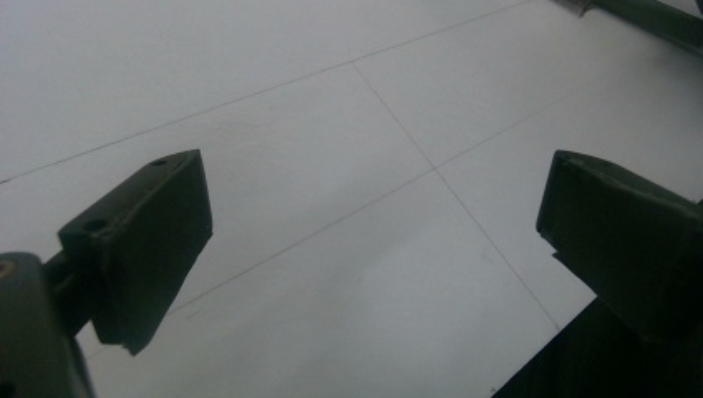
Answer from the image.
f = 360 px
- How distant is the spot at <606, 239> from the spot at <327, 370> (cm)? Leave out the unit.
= 12.3
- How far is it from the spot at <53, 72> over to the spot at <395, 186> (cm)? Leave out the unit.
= 19.5
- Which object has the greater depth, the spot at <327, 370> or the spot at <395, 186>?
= spot at <395, 186>
